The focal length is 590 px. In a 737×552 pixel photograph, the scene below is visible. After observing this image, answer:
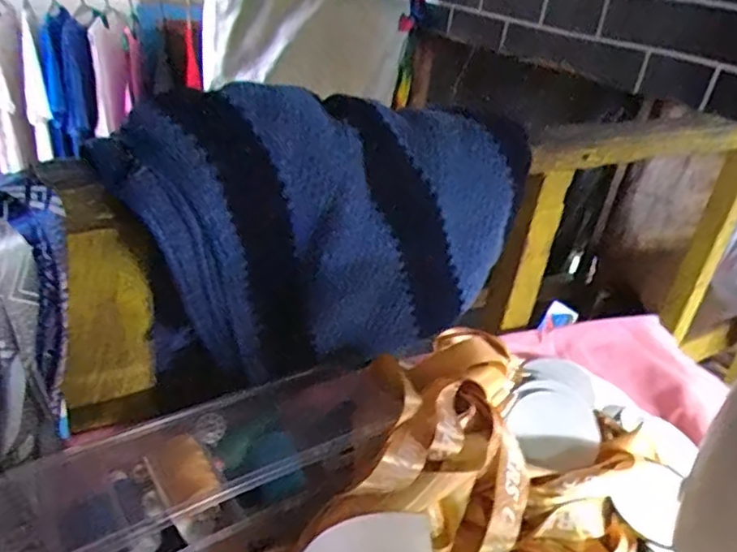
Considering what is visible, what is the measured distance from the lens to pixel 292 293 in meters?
0.45

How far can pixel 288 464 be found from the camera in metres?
0.37

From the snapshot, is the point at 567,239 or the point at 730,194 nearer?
the point at 730,194

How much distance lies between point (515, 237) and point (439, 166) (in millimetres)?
188

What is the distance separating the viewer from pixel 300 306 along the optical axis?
0.46 meters

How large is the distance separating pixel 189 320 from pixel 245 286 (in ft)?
0.17

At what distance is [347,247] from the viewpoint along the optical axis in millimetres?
444

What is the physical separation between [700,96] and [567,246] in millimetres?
1380

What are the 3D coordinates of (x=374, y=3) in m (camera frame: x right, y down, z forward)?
(0.012, -0.516, 1.121)

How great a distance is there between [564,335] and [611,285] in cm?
164.7

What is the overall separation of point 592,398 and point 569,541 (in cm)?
15.9

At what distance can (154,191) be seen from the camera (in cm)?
35.3

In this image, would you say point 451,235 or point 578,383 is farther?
point 578,383

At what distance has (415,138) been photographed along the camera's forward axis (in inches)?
18.31

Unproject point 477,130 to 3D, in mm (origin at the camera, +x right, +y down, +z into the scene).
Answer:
(90, -121, 490)

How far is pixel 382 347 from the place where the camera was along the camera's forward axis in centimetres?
48.7

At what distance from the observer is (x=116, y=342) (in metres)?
0.45

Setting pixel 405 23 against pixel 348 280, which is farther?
pixel 405 23

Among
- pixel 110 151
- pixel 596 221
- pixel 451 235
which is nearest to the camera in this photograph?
pixel 110 151

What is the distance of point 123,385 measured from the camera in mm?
465

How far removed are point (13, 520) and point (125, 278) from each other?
0.17 metres

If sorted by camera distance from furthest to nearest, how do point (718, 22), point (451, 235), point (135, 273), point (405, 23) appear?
point (405, 23) → point (718, 22) → point (451, 235) → point (135, 273)

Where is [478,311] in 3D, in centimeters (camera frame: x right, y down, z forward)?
(12.5, 4.0, 67.1)
